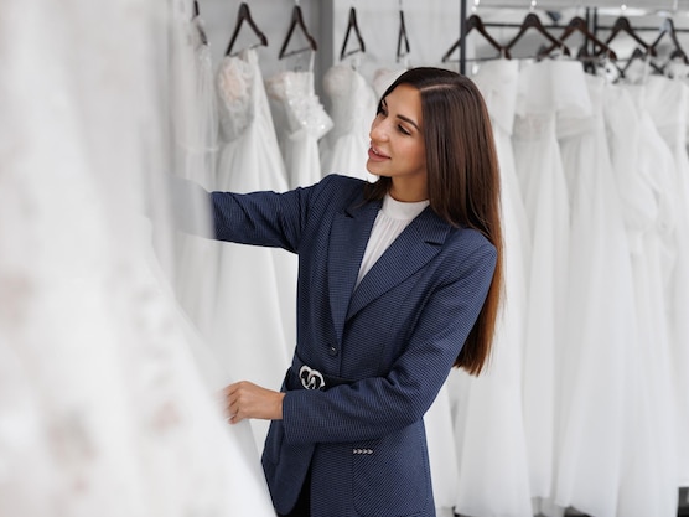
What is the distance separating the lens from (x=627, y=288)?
2388mm

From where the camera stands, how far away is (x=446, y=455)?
236cm

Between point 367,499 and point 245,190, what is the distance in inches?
40.5

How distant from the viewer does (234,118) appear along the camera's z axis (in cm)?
220

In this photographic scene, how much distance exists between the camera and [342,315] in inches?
51.4

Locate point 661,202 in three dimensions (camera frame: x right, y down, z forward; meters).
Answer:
(0.91, -0.16, 2.43)

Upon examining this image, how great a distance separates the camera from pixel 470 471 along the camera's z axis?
94.1 inches

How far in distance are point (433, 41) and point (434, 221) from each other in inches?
55.0

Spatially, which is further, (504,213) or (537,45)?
(537,45)

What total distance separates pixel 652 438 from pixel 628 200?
67cm

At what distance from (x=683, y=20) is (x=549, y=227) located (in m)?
1.08

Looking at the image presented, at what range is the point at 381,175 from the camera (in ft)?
4.41

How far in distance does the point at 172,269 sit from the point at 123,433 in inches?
4.5

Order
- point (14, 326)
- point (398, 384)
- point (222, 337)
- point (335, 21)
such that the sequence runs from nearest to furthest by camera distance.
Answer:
point (14, 326)
point (398, 384)
point (222, 337)
point (335, 21)

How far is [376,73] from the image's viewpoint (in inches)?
94.3

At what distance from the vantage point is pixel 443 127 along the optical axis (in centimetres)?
129

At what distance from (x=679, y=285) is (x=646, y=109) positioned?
0.52 metres

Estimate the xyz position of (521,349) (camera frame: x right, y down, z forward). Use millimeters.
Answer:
(501, 257, 2413)

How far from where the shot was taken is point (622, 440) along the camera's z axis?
241 cm

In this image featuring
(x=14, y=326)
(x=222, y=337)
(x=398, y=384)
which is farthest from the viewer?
(x=222, y=337)

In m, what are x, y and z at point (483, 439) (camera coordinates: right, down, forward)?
(0.39, 0.50, 2.35)

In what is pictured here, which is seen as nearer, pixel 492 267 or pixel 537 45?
pixel 492 267

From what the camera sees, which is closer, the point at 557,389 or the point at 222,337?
the point at 222,337
